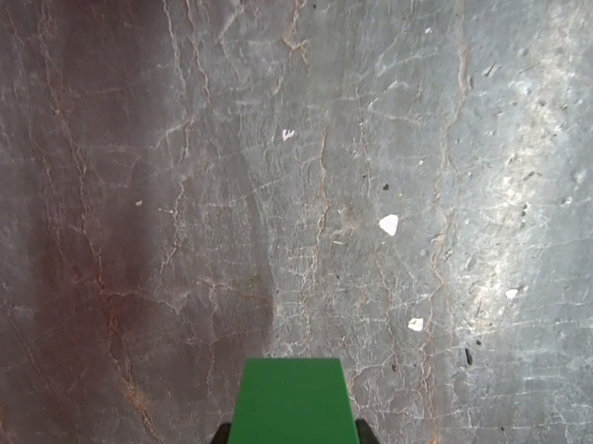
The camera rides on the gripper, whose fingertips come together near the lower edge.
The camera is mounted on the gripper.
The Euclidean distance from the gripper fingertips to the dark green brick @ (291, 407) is 0.6 inches.
